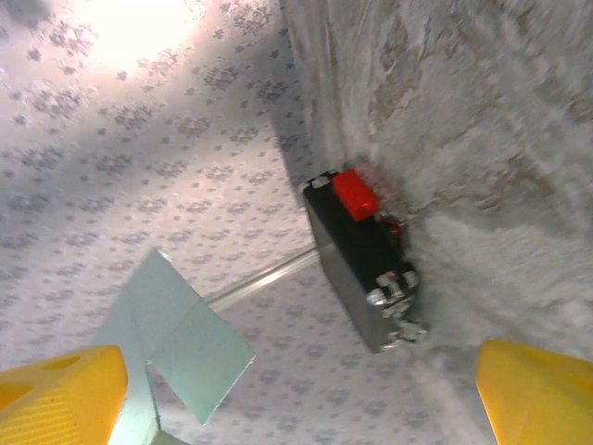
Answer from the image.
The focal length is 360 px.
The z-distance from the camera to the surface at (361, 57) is 12.1 inches.
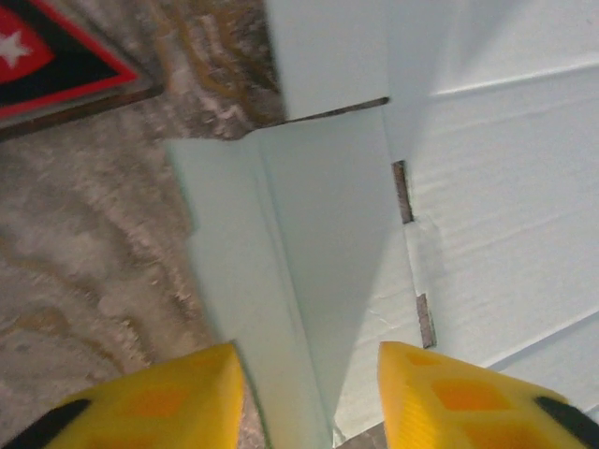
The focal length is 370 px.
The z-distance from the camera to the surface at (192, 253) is 3.8 inches.
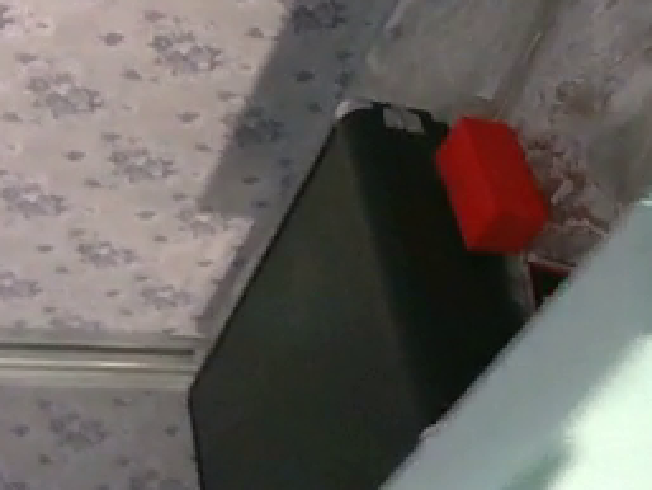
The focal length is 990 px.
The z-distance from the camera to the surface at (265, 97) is 28.1 inches.
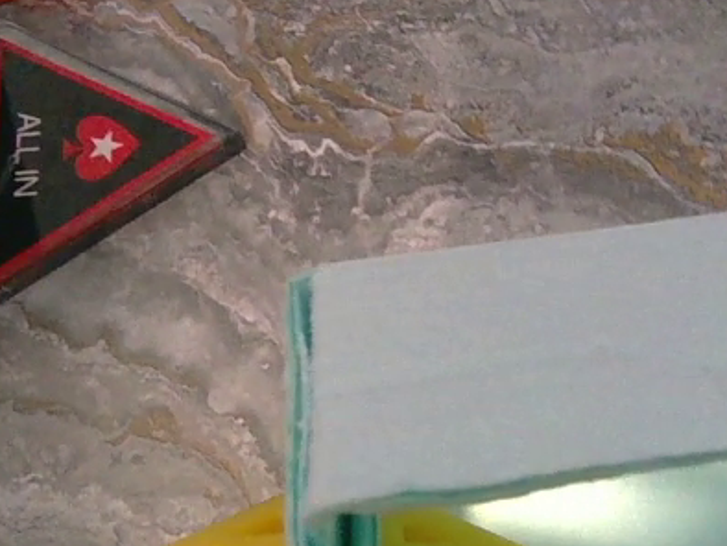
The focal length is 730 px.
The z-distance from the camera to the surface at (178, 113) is 6.1 inches.
